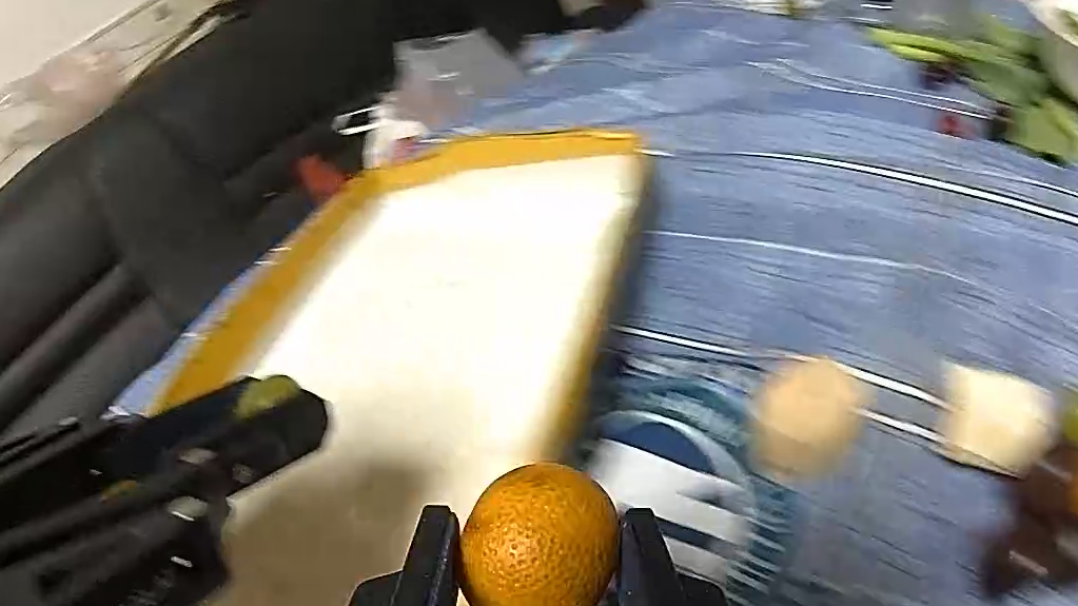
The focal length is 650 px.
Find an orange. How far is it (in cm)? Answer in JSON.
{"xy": [537, 549], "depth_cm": 10.3}
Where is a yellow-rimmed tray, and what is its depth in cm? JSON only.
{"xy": [444, 301], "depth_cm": 33.1}
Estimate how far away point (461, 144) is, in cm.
37.6
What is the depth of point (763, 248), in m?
0.295
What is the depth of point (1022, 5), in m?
0.425
